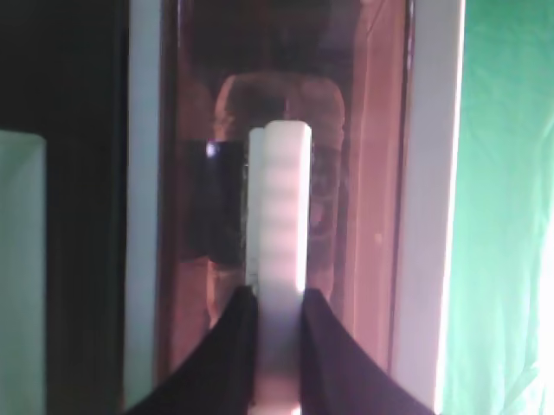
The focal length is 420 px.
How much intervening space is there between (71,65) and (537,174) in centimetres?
32.3

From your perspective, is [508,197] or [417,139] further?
[508,197]

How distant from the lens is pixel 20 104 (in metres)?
0.139

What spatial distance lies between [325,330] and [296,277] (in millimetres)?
15

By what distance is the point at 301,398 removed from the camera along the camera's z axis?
10.3 centimetres

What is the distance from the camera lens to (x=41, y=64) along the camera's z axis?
13.9cm

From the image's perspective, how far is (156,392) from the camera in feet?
0.226

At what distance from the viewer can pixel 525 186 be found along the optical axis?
0.325 m

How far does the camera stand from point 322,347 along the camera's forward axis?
0.084 m

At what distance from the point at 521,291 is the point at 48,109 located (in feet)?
1.115

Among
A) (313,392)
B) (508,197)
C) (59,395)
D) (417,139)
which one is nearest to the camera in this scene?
(313,392)

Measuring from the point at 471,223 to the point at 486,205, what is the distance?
0.059 ft

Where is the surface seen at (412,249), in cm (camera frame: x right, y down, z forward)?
(3.9, 1.7, 12.5)

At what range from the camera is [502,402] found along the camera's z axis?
337 millimetres

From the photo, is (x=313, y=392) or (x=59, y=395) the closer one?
(x=313, y=392)

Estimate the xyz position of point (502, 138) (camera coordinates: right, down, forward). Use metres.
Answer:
(0.169, -0.040, 0.323)

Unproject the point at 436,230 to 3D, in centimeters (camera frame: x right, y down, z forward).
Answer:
(4.5, 1.1, 12.3)

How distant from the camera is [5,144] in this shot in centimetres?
13.3

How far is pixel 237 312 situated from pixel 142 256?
5.2 cm

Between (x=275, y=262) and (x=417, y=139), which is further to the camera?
(x=417, y=139)

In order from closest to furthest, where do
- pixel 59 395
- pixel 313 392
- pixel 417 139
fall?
1. pixel 313 392
2. pixel 417 139
3. pixel 59 395

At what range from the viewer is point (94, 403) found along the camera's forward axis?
0.146 m

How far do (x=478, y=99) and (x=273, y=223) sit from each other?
0.278m
